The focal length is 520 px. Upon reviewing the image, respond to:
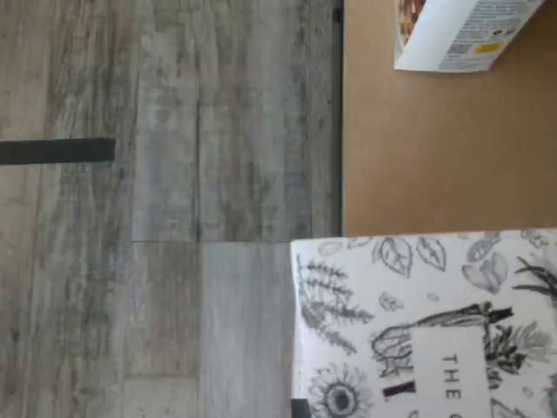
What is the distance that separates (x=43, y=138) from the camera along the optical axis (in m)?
0.406

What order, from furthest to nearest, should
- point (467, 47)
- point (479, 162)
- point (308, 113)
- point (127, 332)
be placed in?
point (308, 113)
point (127, 332)
point (479, 162)
point (467, 47)

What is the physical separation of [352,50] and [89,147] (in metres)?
0.212

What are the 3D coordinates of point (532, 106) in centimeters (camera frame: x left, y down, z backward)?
(-15.1, -6.9, -32.5)

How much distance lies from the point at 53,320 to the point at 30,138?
141mm

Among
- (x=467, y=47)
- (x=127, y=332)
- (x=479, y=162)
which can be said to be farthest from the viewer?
(x=127, y=332)

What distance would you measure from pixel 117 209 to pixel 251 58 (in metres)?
0.156

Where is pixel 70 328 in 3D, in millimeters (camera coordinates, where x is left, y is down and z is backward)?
(156, 80, -383)

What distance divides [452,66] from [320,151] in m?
0.119

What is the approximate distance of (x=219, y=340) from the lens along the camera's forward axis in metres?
0.381

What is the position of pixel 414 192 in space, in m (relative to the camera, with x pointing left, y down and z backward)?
(-0.078, -0.016, -0.320)

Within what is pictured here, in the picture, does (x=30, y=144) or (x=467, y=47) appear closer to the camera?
(x=467, y=47)

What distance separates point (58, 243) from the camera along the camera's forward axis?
393 millimetres

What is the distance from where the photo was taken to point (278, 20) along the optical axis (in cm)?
42.0

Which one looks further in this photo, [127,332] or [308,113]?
[308,113]

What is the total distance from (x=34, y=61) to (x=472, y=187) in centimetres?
34.3

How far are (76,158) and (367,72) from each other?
8.99 inches

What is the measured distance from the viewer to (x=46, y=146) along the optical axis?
40.5 cm

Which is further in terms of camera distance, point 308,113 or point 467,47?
point 308,113

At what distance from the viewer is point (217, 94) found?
16.15 inches

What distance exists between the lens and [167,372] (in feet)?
1.238

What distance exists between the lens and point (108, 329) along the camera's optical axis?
1.255 ft

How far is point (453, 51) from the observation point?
299mm
